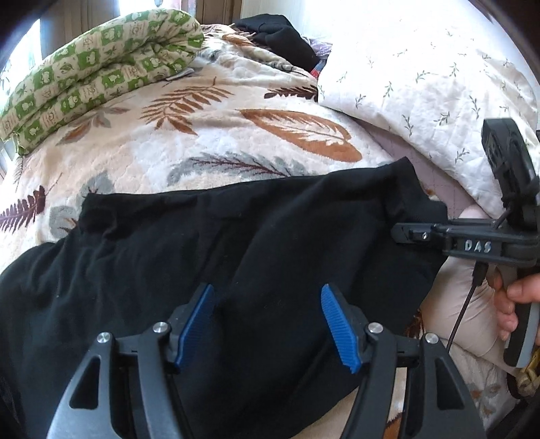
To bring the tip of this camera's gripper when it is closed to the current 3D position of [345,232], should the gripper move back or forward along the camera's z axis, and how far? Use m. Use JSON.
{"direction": "forward", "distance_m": 0.020}

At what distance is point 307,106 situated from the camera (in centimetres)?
28.4

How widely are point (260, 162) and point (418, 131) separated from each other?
196 mm

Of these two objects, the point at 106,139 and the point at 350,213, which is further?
the point at 106,139

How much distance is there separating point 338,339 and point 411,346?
0.113ft

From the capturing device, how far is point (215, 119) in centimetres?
22.2

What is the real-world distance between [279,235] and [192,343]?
0.09 meters

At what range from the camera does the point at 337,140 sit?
242mm

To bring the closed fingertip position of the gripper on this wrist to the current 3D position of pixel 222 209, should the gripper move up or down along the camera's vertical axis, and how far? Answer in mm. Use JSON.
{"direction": "up", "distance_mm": 50}

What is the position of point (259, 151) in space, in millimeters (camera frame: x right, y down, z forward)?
(-8, -83, 203)

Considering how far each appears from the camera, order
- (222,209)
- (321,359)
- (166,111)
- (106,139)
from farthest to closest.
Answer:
(166,111) → (106,139) → (222,209) → (321,359)

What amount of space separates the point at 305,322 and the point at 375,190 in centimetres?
12.7

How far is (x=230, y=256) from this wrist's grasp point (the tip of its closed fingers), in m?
0.03

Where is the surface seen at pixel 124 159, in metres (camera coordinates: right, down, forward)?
(-0.155, -0.079, 0.176)

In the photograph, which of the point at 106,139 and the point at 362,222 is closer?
the point at 362,222

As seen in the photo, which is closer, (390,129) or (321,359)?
(321,359)

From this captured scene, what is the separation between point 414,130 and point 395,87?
0.06 m

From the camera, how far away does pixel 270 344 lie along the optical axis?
0.11m

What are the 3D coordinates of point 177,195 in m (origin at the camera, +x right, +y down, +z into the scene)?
(-0.068, -0.027, 0.145)

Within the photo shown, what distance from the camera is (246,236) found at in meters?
0.14

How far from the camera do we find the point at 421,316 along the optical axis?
5.76 inches

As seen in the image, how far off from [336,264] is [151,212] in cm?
14.0

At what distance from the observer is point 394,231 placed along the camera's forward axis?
15.7cm

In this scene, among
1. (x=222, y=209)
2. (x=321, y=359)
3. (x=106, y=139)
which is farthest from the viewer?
(x=106, y=139)

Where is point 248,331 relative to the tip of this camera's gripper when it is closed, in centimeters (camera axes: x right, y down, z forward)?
(-1.1, 2.4, -1.9)

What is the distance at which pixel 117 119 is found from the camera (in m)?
0.21

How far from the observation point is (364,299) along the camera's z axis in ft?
0.43
